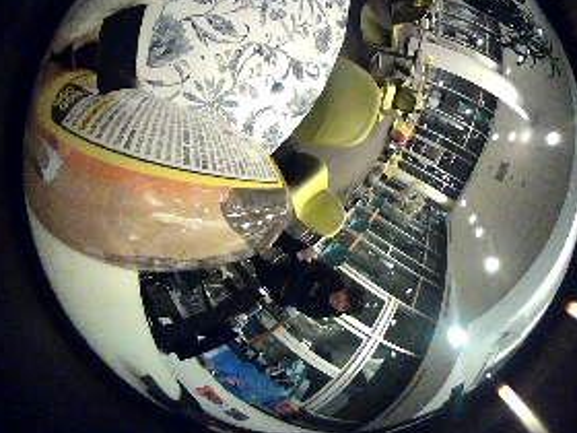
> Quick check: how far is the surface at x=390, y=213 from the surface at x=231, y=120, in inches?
Around 192.1 inches, point to point.
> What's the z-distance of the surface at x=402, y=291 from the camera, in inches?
Looks like 127.0 inches.
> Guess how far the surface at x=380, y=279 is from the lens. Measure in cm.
Estimated at 350.0 centimeters.
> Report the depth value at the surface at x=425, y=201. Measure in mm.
3577 millimeters from the camera.
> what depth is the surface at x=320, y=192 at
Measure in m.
About 1.727 meters from the camera.
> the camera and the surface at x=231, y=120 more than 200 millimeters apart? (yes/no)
yes
